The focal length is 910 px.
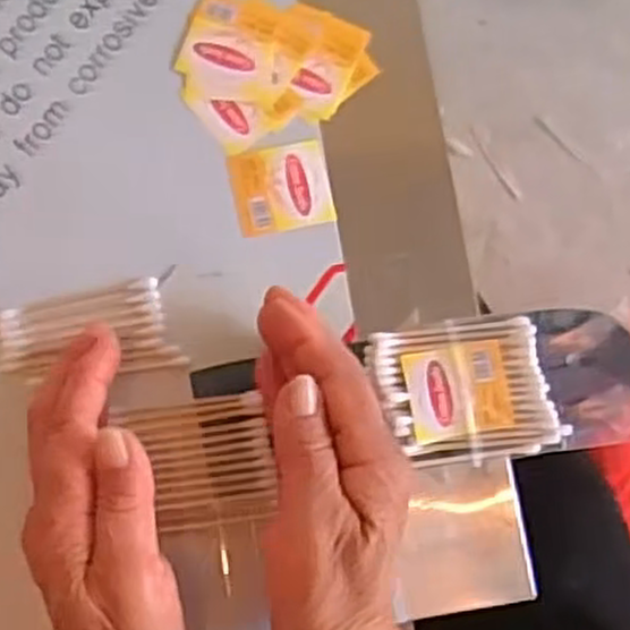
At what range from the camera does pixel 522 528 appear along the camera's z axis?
1.315 ft

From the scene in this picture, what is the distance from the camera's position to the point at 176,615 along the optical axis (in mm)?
313

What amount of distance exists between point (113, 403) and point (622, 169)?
28.28 inches

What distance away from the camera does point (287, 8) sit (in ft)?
1.452

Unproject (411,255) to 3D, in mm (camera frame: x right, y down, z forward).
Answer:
(44, -26, 427)

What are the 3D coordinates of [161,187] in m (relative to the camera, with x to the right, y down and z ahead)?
(-0.070, -0.057, 0.415)

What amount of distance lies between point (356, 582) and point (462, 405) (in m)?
0.112

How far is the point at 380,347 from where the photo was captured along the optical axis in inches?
16.01

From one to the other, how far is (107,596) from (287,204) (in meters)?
0.199

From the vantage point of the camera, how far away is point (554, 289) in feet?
3.019

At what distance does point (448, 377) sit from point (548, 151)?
616mm

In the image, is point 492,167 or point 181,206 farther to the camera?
point 492,167

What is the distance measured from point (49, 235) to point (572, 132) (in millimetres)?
690

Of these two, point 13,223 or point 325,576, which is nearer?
point 325,576

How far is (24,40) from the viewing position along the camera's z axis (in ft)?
1.388

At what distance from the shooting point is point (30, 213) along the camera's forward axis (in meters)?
0.407

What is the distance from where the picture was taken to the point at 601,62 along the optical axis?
3.218 feet

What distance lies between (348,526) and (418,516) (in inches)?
3.52

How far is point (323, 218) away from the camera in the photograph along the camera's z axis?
0.422 metres

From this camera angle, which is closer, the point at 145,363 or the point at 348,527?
the point at 348,527

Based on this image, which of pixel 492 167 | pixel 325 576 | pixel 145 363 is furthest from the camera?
pixel 492 167

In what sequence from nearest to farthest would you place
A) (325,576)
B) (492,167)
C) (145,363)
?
(325,576)
(145,363)
(492,167)

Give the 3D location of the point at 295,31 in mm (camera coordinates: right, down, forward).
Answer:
(-10, -130, 439)
